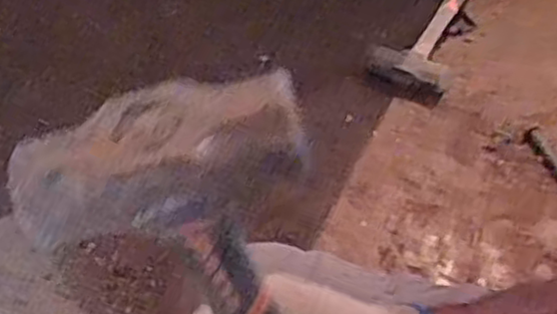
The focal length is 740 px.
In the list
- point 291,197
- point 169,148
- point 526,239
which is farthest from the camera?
point 291,197

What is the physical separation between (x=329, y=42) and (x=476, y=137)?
1.053ft

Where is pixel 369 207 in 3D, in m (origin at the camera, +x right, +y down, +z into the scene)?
(0.129, 0.072, 1.045)

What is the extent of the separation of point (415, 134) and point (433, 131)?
0.03 meters

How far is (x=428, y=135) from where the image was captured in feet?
3.67

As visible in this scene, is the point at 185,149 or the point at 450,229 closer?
the point at 185,149

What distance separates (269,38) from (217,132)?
3.437ft

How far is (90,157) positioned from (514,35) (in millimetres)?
1079

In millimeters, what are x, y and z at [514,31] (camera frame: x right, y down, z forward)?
(388, -207, 1216)

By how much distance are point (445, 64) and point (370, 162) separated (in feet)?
0.71

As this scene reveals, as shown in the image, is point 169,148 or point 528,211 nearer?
point 169,148

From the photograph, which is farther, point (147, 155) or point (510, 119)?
point (510, 119)

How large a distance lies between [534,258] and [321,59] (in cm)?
50.7

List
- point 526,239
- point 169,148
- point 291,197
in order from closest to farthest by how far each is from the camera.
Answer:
point 169,148
point 526,239
point 291,197

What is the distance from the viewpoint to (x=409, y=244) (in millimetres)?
1011

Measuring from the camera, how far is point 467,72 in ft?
3.86

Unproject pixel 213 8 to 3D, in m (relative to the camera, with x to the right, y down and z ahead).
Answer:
(-0.118, -0.268, 1.331)

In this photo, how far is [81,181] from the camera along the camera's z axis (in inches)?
9.96

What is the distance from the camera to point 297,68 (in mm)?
1267

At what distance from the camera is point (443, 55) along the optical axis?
1189 millimetres

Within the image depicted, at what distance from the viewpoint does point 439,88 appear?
1.15m

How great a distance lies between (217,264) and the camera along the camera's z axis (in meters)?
0.31

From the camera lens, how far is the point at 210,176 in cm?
25.8
